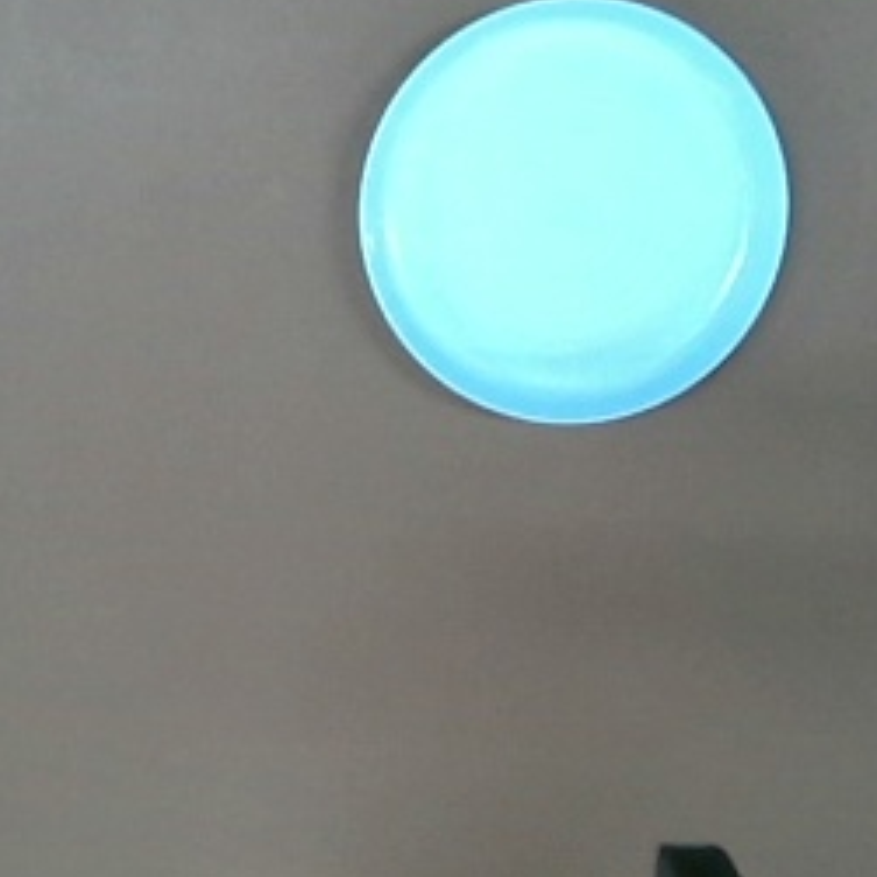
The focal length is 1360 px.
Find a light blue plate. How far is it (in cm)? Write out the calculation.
Position in the image: (574, 186)
Opposite edges: (361, 209), (787, 209)
Size in the image = 787 - 361 = 426 px
Actual size ≈ 18.5 cm
Distance = focal length × actual size / size in the image = 1360 × 18.5 / 426 = 59.1 cm
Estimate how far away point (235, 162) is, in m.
0.616
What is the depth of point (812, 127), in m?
0.598
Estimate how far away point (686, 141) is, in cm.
59.3
